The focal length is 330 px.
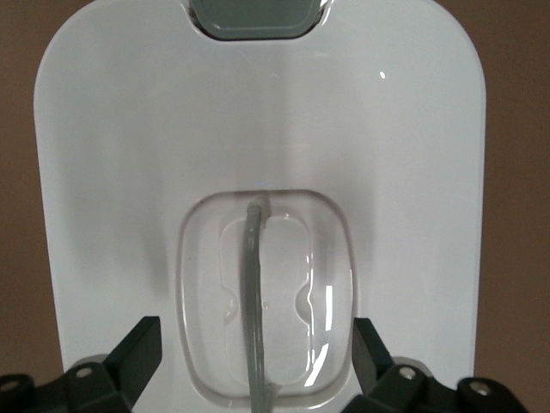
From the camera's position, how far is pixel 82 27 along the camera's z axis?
154 millimetres

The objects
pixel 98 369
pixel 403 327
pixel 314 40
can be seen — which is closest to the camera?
pixel 98 369

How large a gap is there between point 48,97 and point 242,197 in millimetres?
104

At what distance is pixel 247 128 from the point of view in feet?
0.526

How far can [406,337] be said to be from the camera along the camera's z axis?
0.177 meters

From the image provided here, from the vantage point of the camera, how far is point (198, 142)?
16.1 centimetres

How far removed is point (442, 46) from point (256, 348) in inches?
6.94

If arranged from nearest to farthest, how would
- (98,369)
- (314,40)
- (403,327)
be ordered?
(98,369)
(314,40)
(403,327)

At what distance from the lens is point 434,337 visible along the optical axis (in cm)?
17.7

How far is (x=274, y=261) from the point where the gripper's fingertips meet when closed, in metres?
0.038

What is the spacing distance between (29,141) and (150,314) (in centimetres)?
10.5

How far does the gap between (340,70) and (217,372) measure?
167 mm

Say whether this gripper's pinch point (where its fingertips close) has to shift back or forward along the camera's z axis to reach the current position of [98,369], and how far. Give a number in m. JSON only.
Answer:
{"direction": "back", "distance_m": 0.057}

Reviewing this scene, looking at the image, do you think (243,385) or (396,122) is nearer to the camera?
(396,122)

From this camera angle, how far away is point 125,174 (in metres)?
0.163

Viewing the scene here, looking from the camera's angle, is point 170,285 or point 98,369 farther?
point 170,285

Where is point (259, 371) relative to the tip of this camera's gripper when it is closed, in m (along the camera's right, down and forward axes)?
(0.000, 0.024, 0.014)

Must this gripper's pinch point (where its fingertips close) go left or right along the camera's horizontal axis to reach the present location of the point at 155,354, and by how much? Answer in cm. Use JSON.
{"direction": "left", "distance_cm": 4.3}

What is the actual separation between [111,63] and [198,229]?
8.9 cm

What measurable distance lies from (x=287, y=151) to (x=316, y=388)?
12.9 cm

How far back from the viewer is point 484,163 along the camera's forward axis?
0.169 metres

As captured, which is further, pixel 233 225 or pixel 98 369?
pixel 233 225

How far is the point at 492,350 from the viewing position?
187 mm

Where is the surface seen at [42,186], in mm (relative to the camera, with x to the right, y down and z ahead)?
(-117, -12, 165)

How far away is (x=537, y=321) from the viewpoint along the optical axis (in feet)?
0.608

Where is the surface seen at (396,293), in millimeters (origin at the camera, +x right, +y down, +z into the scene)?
(62, 44, 173)

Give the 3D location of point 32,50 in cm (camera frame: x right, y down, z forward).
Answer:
(-11.6, -7.6, 15.7)
